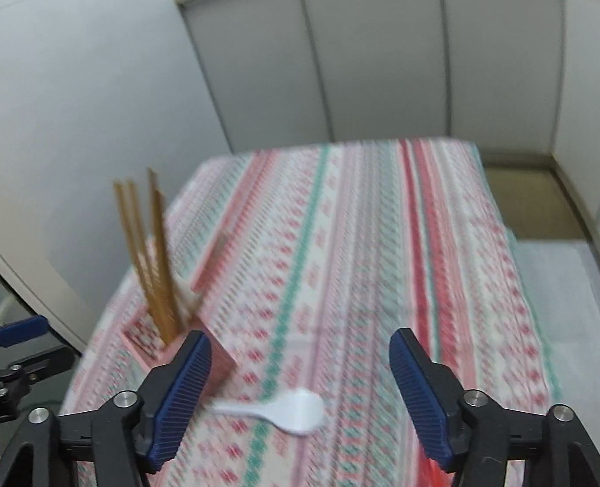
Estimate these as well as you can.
> Is it more than 20cm from the camera to the surface at x=136, y=344? (yes/no)
Yes
> Is it more than 20cm from the camera to the white plastic rice paddle @ x=288, y=408? (yes/no)
Yes
> Is it more than 20cm from the camera to the surface at x=482, y=292? (yes/no)
Yes
> Is it more than 60cm from the camera to the surface at x=524, y=191? (yes/no)
Yes
> Is it more than 20cm from the camera to the surface at x=230, y=316? (yes/no)
Yes
